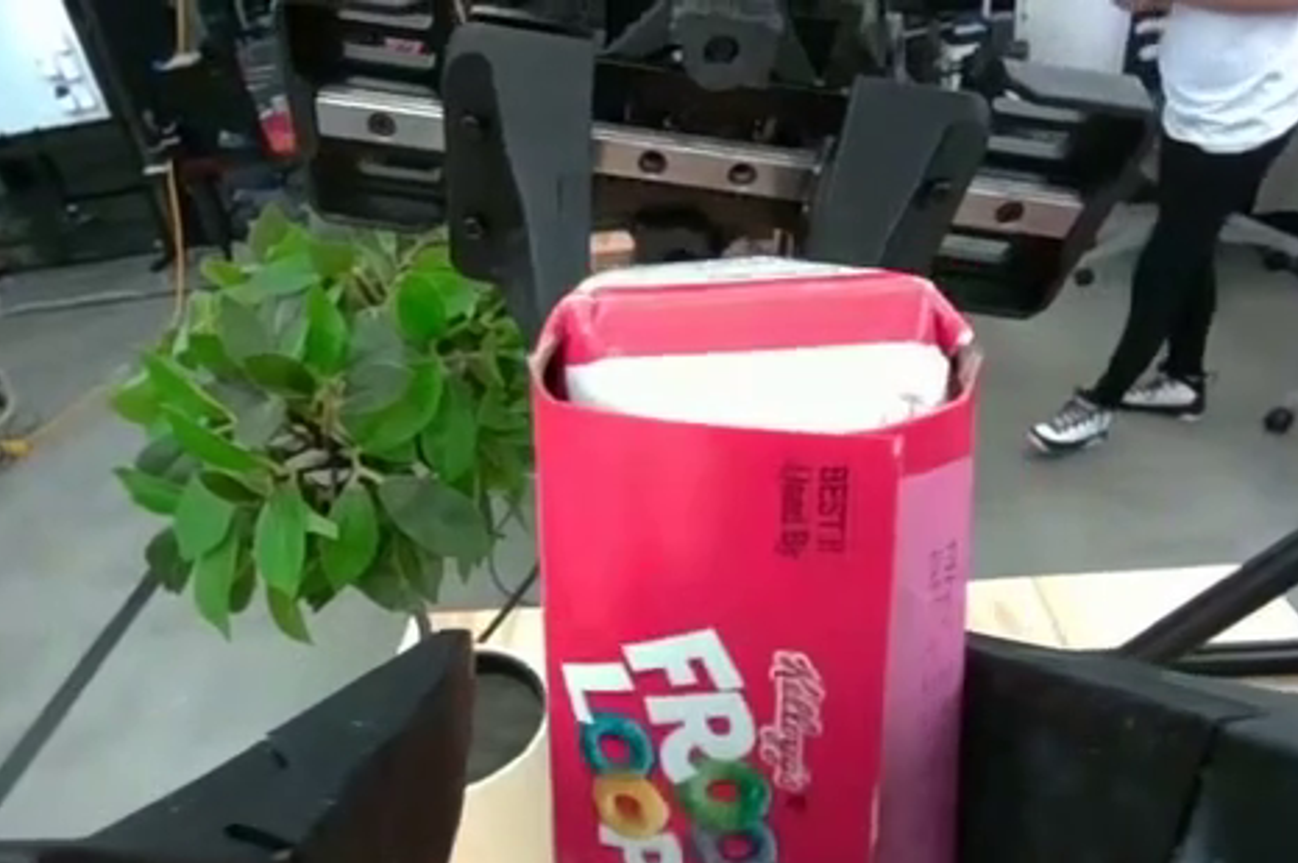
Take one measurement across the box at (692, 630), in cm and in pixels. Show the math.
True span ~ 3.9 cm
Edges: (544, 630), (965, 630)
Span in pixels = 965 - 544 = 421 px
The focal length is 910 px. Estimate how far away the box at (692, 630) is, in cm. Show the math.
Depth = focal length * true span / span in pixels = 910 * 3.9 / 421 = 8.4 cm
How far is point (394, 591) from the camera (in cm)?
37.7
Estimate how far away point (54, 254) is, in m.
4.226
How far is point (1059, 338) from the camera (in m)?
3.256
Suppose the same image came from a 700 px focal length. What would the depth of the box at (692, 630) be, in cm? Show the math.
Depth = focal length * true span / span in pixels = 700 * 3.9 / 421 = 6.5 cm
